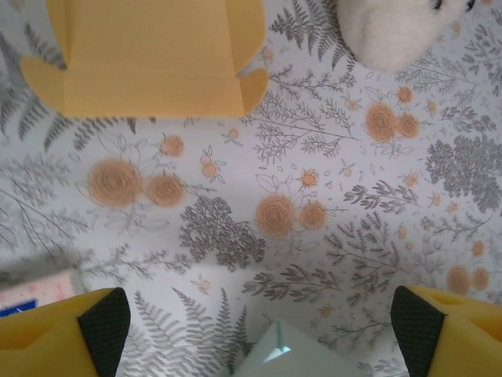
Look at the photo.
| remaining stroke from the jaw tips to the paper box seen at (143, 58) | 0.21 m |
| planar TCP move to the paper box seen at (143, 58) | left by 0.10 m and up by 0.06 m |
